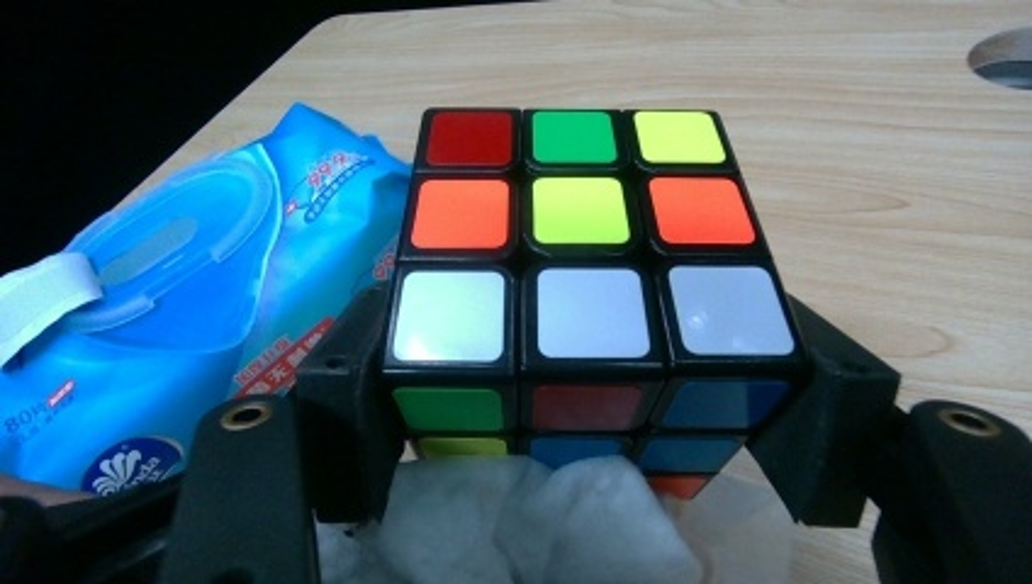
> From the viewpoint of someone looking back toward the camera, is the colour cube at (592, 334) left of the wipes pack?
yes
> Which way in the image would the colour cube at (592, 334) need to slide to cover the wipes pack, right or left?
left
